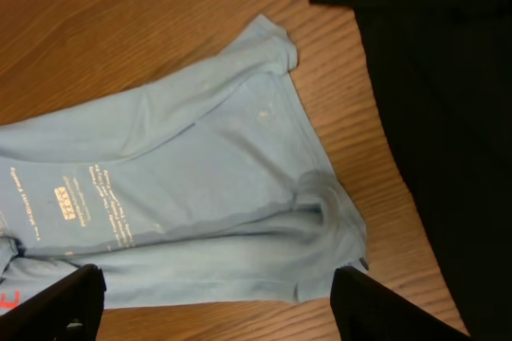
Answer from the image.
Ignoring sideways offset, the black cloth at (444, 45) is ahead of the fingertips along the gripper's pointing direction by 7.6 inches.
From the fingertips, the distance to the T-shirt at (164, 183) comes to 10.0 inches.
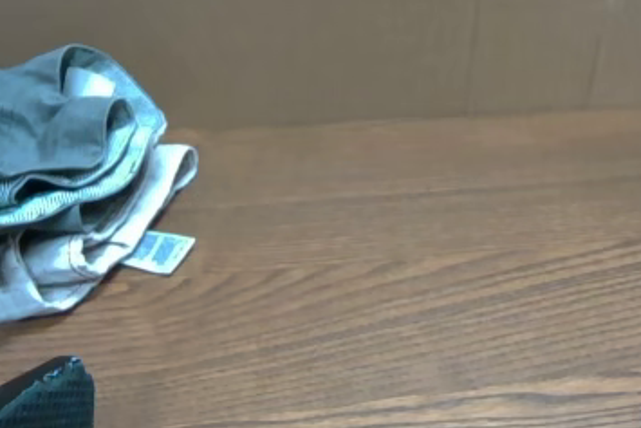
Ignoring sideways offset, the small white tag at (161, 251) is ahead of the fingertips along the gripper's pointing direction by 10.8 inches.
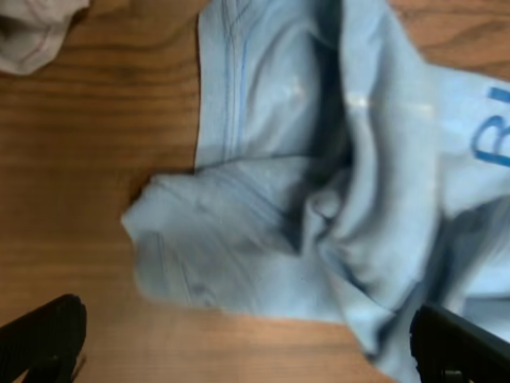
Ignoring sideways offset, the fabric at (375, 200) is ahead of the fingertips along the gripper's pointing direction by 2.0 inches.
